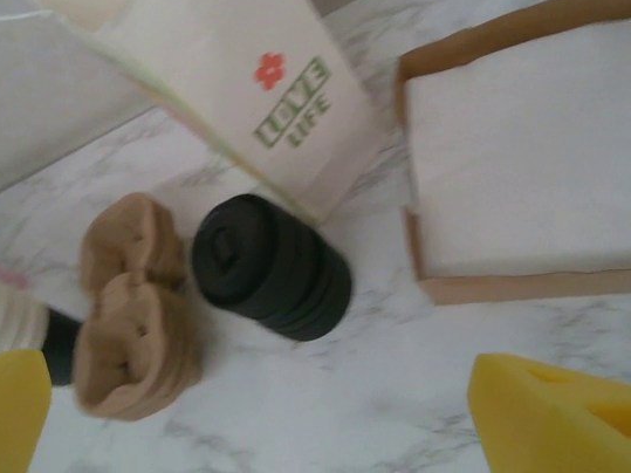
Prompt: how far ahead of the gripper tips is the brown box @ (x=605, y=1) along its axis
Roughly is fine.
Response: The brown box @ (x=605, y=1): 12 in.

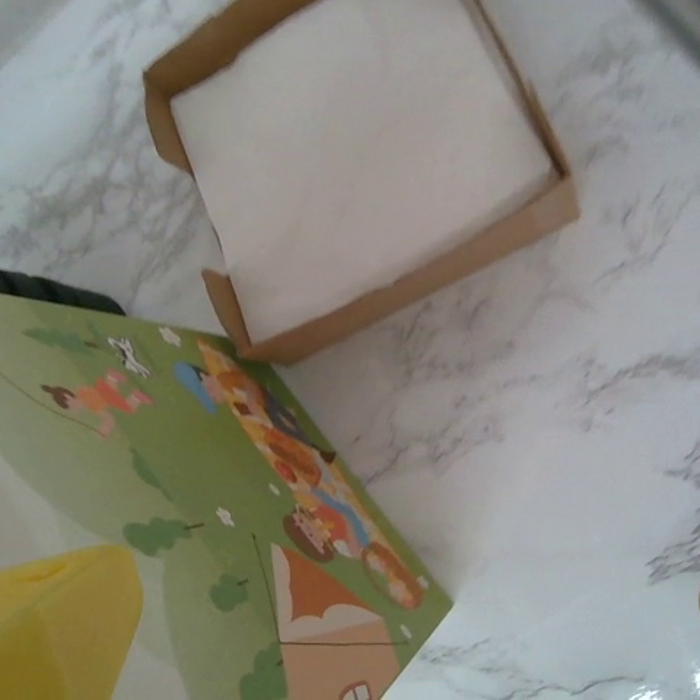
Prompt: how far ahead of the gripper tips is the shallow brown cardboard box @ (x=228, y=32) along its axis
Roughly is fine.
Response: The shallow brown cardboard box @ (x=228, y=32): 14 in.

